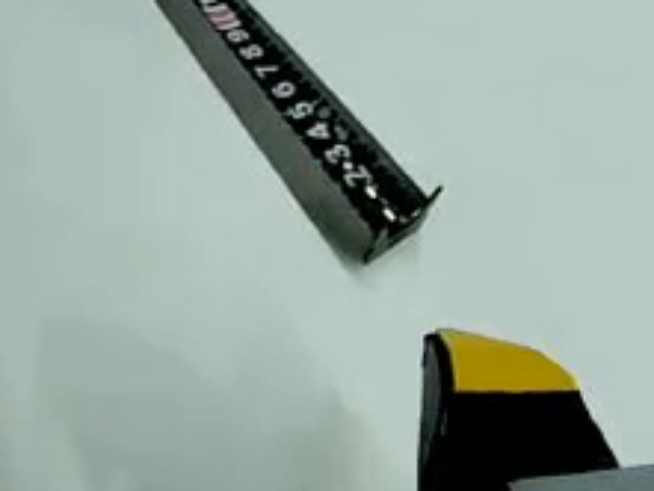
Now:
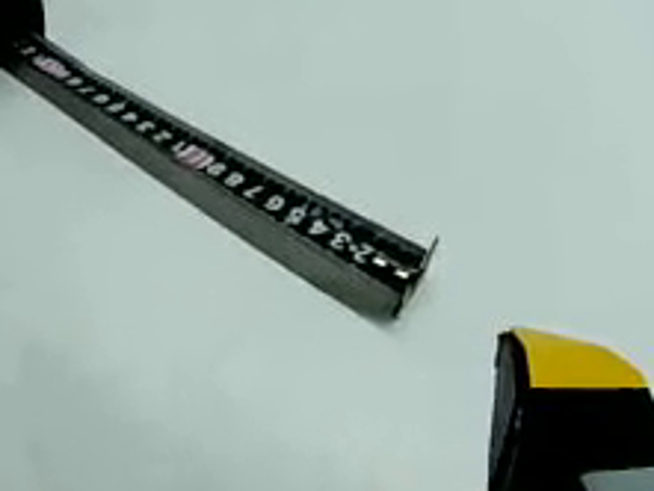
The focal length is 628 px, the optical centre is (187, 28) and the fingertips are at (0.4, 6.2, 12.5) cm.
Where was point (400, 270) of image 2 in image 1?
[389, 209]
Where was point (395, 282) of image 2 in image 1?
[377, 221]
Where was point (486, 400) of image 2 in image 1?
[419, 395]
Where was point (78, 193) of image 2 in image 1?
[101, 27]
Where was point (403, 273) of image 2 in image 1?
[392, 215]
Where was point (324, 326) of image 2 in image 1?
[292, 245]
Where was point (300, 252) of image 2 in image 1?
[291, 153]
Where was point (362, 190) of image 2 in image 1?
[389, 109]
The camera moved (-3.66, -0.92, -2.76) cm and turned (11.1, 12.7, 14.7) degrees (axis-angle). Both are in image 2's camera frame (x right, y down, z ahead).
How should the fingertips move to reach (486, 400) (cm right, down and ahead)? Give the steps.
Same point in image 1: (419, 395)
Lens distortion: too large to triangulate
Depth ~ 16.4 cm
Right of the camera ~ 9.9 cm
Down from the camera ~ 12.3 cm
Offset = (right, down, depth) - fingertips = (9.9, 12.3, 16.4) - (0.4, 6.2, 12.5) = (9.5, 6.1, 3.9) cm
Would closing now pinch that exact spot? no
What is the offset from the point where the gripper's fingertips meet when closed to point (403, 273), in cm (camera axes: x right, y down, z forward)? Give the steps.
Same point in image 1: (392, 215)
Lens distortion: too large to triangulate
Depth ~ 19.4 cm
Right of the camera ~ 7.4 cm
Down from the camera ~ 8.3 cm
Offset = (right, down, depth) - fingertips = (7.4, 8.3, 19.4) - (0.4, 6.2, 12.5) = (7.0, 2.1, 6.9) cm
Would closing now pinch that exact spot? no
